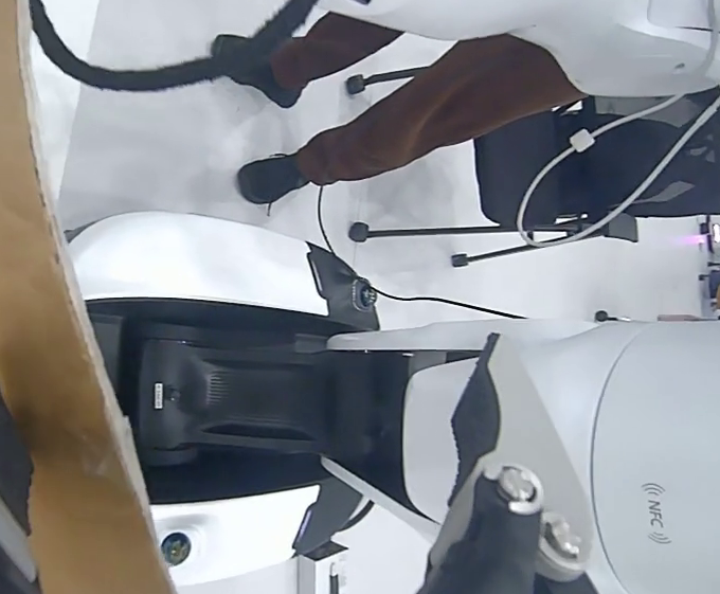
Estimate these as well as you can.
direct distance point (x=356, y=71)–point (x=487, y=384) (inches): 64.2
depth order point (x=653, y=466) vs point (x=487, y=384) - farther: point (x=653, y=466)
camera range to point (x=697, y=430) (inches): 14.0
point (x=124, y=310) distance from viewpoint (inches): 27.9
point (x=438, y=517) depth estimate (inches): 19.7
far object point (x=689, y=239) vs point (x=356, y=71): point (x=689, y=239)
